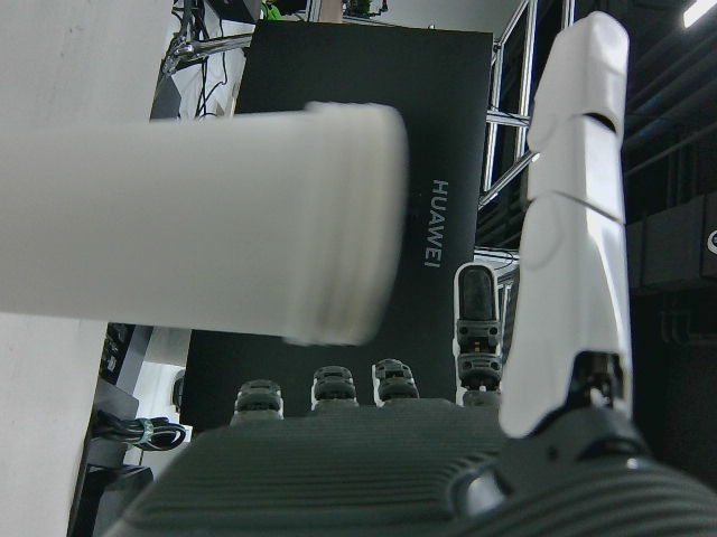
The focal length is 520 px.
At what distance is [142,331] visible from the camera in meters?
0.675

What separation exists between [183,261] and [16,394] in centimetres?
23.5

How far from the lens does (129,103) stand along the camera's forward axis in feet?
1.341

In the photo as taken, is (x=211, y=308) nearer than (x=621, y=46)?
No

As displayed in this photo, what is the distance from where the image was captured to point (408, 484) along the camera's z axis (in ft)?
0.260

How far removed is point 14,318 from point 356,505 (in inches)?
11.90

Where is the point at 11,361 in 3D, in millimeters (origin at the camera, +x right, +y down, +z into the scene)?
(-204, 53, 303)

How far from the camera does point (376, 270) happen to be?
0.155 metres

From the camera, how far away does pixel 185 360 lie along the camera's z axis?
2.358ft

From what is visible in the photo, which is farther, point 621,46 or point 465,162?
point 465,162

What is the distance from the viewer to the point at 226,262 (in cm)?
15.3

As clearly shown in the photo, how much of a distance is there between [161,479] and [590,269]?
7.6 cm

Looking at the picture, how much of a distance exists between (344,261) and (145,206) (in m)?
0.060

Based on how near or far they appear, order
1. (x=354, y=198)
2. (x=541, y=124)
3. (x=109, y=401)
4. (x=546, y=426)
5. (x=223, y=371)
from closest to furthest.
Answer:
1. (x=546, y=426)
2. (x=541, y=124)
3. (x=354, y=198)
4. (x=109, y=401)
5. (x=223, y=371)

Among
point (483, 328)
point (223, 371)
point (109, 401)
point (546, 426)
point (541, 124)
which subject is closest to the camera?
point (546, 426)

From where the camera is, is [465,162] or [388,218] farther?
[465,162]

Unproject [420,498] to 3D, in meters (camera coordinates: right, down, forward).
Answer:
(0.009, 0.033, 0.077)

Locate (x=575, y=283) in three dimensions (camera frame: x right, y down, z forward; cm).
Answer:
(3.4, 0.2, 8.1)

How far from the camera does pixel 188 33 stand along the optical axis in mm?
713

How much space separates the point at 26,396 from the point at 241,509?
1.036 feet

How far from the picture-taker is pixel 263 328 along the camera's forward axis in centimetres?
17.2

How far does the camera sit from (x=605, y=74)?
0.330 ft
